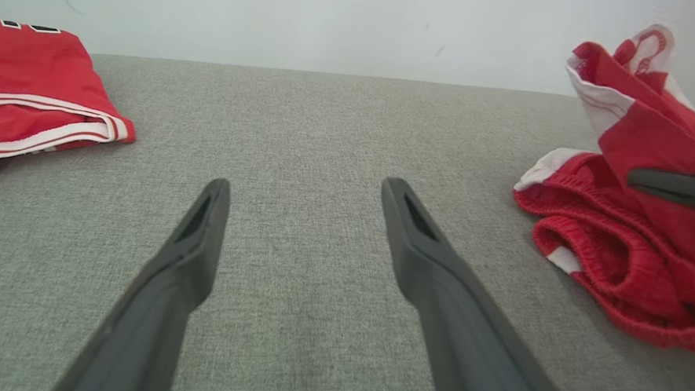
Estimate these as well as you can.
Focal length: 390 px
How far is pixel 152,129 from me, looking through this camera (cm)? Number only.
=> 25.6
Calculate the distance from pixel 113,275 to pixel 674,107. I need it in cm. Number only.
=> 28.4
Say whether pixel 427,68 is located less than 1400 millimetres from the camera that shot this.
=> Yes.
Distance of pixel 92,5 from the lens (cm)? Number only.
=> 46.2
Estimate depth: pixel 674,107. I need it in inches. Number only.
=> 8.0
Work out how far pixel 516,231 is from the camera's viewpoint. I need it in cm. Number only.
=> 24.5
